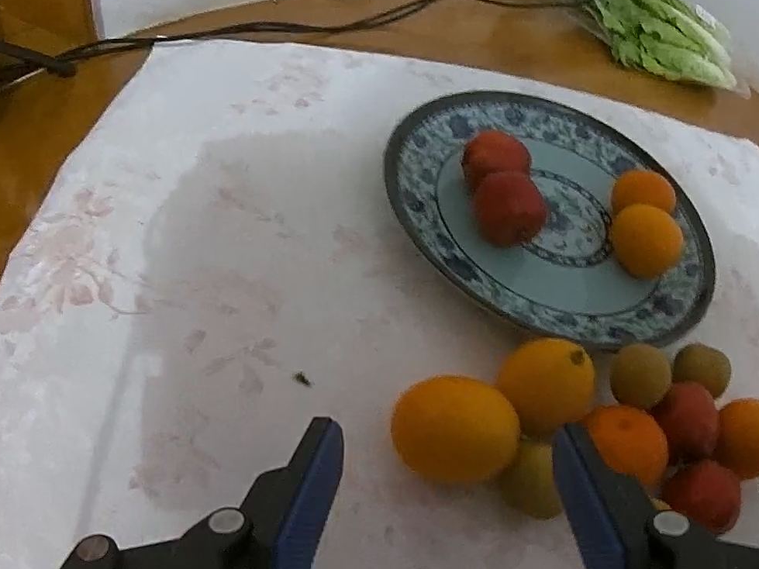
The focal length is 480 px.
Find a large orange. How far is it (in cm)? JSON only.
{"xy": [453, 426], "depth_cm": 13.1}
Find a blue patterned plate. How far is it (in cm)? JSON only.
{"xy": [561, 286], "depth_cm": 20.2}
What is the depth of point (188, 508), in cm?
12.2
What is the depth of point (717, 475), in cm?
14.1
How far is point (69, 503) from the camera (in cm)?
10.9
